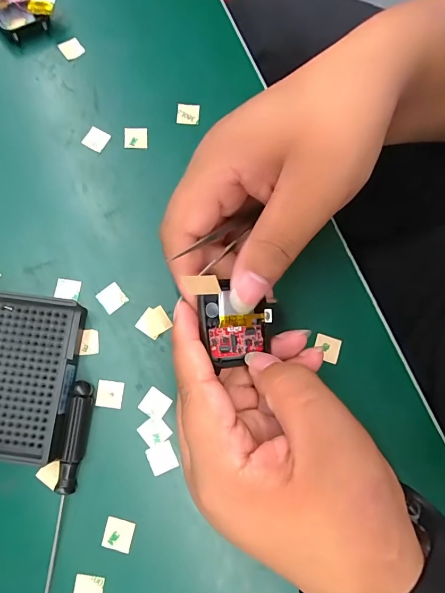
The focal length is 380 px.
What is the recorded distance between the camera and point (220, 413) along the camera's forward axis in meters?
0.159

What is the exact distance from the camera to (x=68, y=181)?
0.806 feet

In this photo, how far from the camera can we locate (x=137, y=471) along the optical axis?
0.689 ft

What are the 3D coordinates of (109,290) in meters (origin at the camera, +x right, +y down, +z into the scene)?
(-0.072, -0.003, 0.232)

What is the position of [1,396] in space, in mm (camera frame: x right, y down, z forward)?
(-124, 56, 198)

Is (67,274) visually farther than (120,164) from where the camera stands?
No

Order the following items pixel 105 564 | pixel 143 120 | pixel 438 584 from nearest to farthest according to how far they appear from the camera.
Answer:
pixel 438 584 → pixel 105 564 → pixel 143 120

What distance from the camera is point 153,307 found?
0.233 m

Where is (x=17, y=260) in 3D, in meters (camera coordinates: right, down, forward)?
(-0.133, -0.023, 0.230)

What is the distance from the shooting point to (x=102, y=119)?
0.862ft

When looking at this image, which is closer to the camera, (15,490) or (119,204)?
(15,490)

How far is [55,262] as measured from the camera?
23.2 centimetres

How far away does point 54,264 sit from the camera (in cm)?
23.2

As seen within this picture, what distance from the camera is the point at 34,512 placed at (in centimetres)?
20.1

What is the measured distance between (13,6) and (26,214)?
15.8 cm

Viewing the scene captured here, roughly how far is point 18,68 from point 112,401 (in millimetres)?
245

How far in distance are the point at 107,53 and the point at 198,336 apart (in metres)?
0.238

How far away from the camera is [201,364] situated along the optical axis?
0.556ft

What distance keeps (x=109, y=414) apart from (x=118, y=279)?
8.3 cm

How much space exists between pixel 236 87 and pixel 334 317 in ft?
0.581

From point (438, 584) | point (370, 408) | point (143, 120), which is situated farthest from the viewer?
point (143, 120)

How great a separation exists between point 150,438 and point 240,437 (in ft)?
0.264

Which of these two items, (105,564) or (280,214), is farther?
(105,564)
